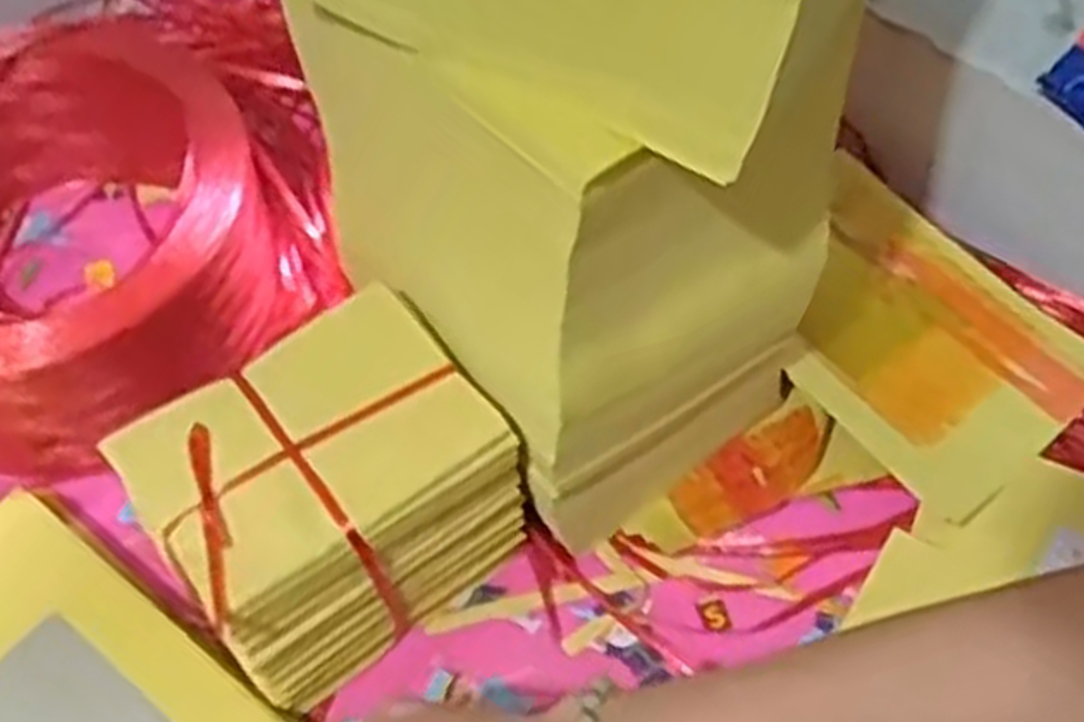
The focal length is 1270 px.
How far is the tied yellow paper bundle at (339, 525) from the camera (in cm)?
66.8
